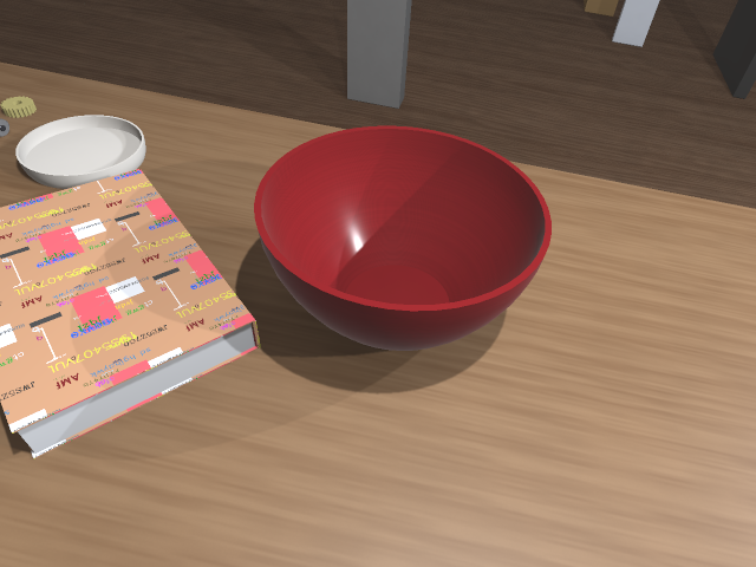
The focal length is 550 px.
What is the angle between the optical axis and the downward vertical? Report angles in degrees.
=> 45
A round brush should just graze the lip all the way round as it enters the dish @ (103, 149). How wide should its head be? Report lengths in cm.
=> 8.7
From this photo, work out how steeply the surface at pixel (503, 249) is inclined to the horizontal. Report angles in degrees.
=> 62
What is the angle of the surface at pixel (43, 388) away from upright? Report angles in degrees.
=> 90
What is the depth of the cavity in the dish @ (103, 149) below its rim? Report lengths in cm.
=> 1.0
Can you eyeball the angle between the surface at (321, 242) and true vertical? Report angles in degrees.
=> 34
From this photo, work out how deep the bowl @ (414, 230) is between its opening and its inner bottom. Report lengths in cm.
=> 8.4
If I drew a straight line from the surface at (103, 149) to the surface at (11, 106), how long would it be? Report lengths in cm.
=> 10.4
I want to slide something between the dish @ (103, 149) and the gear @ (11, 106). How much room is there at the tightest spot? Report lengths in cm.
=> 4.7
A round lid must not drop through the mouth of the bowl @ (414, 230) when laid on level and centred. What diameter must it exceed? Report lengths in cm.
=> 15.9
